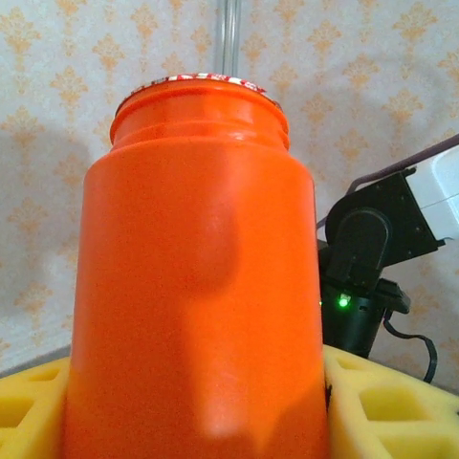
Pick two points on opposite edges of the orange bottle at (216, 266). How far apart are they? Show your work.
Real span ≈ 4.6 cm
Edge pixels: (78, 266), (316, 266)
Span in pixels = 316 − 78 = 238 px
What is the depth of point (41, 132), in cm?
52.9
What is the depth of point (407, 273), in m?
0.617
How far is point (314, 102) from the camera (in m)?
0.678
